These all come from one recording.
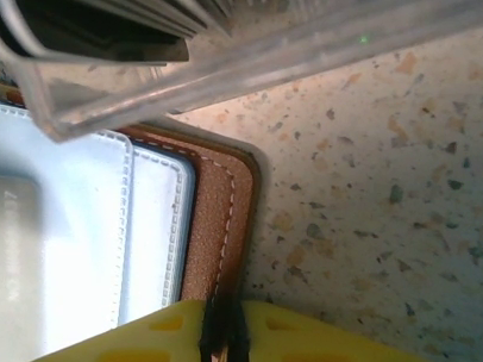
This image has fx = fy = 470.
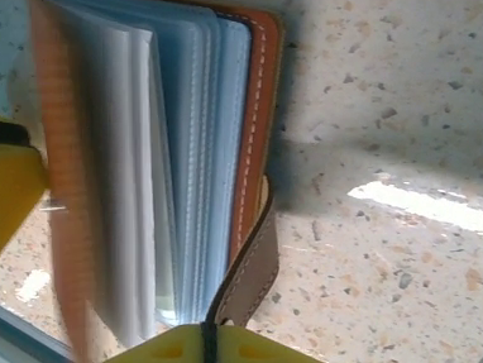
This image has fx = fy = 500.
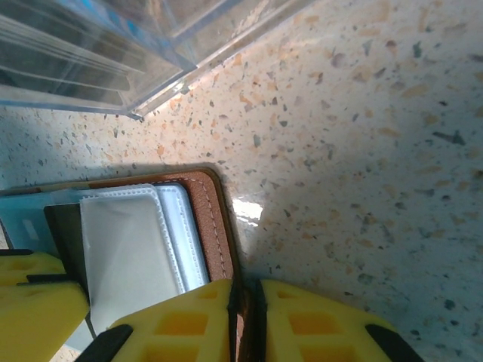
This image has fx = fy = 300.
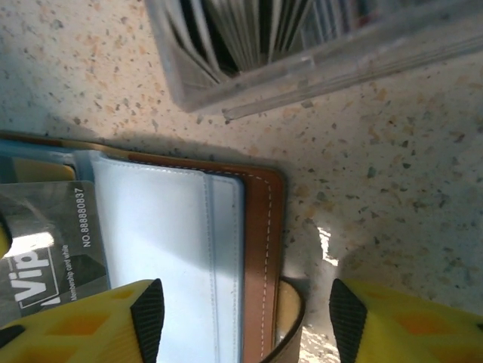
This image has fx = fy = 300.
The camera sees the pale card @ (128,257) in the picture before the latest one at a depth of 10.8 centimetres.
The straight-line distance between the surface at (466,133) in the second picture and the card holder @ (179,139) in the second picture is 6.8 centimetres.
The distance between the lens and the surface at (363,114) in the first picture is 7.5 centimetres.
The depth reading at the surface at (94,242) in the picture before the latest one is 11.6 centimetres.
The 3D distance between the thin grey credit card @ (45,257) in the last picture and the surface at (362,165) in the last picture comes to 12.6 centimetres.
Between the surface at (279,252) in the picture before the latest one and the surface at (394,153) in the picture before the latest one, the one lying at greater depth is the surface at (279,252) in the picture before the latest one.
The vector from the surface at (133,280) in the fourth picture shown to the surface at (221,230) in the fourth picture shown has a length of 5.7 centimetres.
